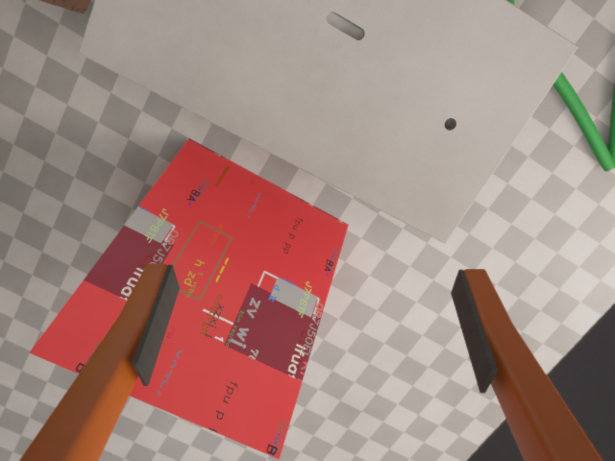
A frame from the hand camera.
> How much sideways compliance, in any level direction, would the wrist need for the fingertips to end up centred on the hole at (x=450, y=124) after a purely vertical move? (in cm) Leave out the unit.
7.3
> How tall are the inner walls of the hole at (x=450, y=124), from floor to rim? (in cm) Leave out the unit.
0.7
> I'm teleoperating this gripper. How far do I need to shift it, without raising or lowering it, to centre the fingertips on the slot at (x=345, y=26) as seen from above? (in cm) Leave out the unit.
8.5
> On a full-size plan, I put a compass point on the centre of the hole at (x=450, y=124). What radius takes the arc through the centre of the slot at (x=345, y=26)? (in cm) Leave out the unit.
5.7
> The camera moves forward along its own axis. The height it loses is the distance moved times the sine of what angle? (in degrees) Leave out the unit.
71
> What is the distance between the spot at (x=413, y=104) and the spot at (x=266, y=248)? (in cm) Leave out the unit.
9.7
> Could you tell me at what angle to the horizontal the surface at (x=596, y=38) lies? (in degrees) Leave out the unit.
0
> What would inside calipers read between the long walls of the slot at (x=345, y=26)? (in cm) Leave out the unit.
0.5
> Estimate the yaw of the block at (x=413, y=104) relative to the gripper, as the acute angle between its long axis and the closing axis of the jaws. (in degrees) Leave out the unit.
27
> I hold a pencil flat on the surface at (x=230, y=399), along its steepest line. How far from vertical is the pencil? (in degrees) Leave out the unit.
34
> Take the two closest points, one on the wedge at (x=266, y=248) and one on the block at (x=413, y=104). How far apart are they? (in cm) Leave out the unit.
2.3
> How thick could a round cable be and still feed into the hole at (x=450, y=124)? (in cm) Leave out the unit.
0.5
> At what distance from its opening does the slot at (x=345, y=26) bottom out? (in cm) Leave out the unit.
0.4
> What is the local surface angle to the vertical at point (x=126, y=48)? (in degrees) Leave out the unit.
90
